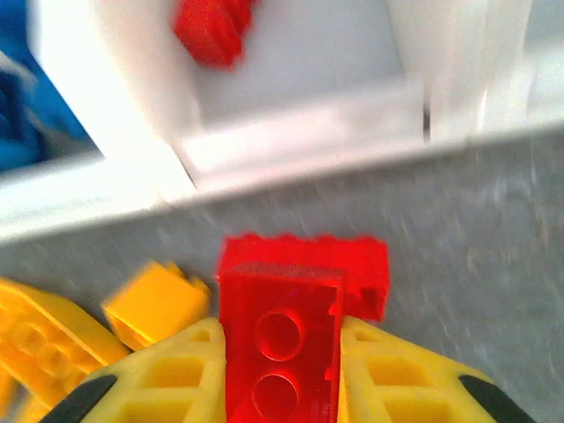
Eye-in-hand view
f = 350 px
Operator: Of the red lego seen at (280, 339) and the spot at pixel (451, 212), which lies nearer to the camera? Reply in plain English.
Robot: Going with the red lego seen at (280, 339).
Operator: What's the z-distance of the spot at pixel (423, 353) from the camera in cm? Reply in plain English.
Robot: That's 7.1 centimetres.
Operator: For this image, determine the depth of the spot at pixel (437, 372). I need it in cm. Reply in plain English.
Robot: Estimated at 6.4 centimetres.
Operator: how far away is the spot at pixel (134, 234) from the camera in this shot
I need it in cm. Reply in plain English.
Robot: That's 17.7 centimetres.
Operator: Find the depth of the spot at pixel (33, 160). I need it in cm. Reply in plain English.
Robot: I'd estimate 16.0 centimetres.
Operator: quick q: the spot at pixel (44, 330) under 10 centimetres from the cam?
Robot: nope
